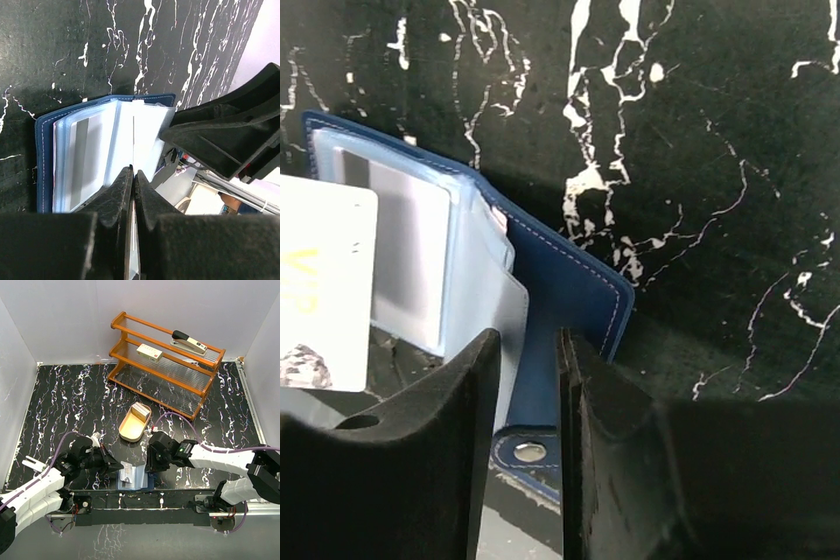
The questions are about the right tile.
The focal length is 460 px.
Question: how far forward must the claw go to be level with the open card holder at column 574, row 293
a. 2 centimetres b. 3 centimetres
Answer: a. 2 centimetres

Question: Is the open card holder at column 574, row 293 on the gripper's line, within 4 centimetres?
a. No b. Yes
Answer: b. Yes

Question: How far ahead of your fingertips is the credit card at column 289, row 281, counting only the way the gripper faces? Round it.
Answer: 2 centimetres

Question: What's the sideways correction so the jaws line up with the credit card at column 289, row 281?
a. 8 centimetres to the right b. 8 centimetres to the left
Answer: b. 8 centimetres to the left

